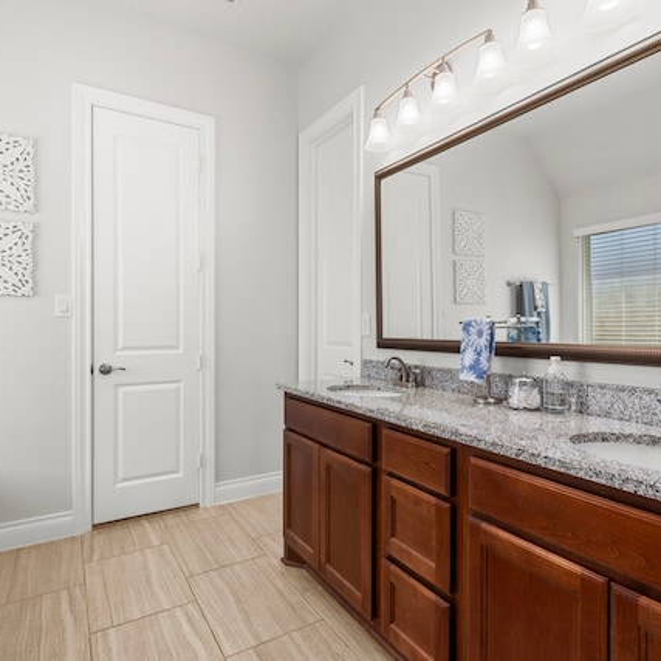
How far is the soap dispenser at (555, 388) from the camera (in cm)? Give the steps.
Opposite edges: (555, 355), (555, 413)
Real size ≈ 18.6 cm
Apparent size = 413 − 355 = 58 px
Focal length ≈ 470 px
Depth = focal length × real size / apparent size = 470 × 18.6 / 58 = 150.7 cm
